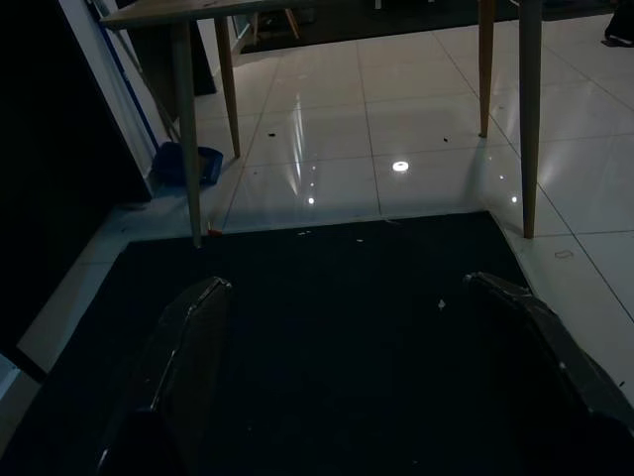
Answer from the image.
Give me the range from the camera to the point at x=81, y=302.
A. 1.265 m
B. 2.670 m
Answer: A
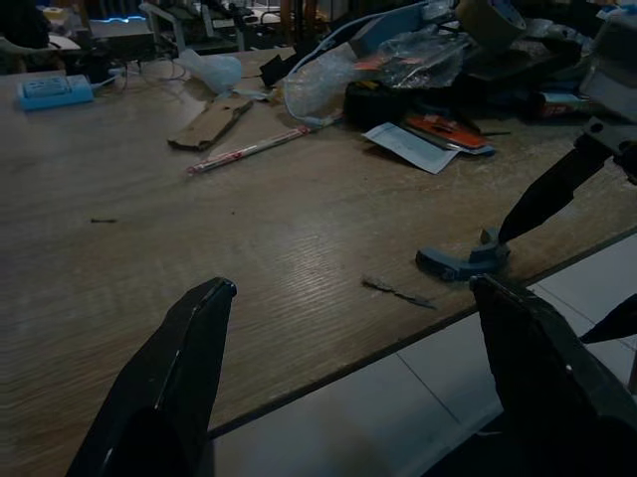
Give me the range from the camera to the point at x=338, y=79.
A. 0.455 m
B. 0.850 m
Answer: A
